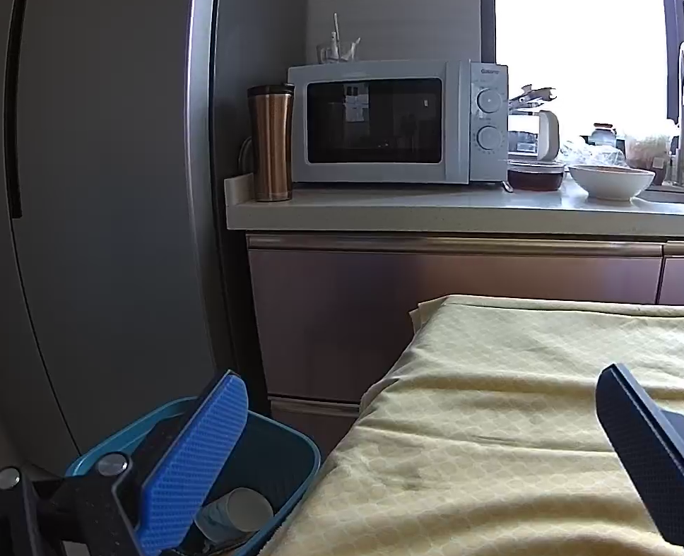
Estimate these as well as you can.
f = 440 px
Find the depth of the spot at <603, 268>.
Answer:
The depth is 24.5 in.
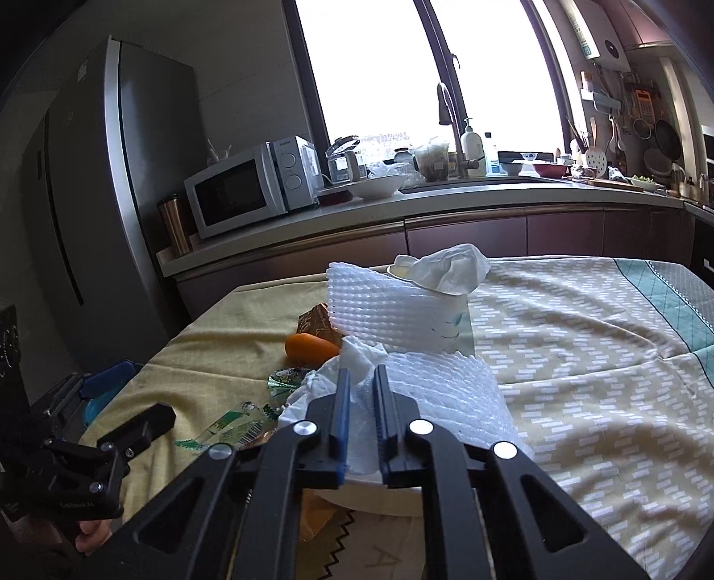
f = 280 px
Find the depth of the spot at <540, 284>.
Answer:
The depth is 11.9 in.
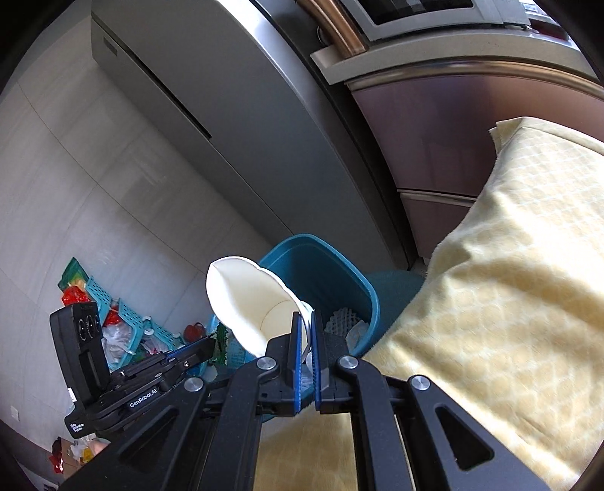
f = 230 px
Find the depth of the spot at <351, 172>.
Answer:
The depth is 20.8 in.
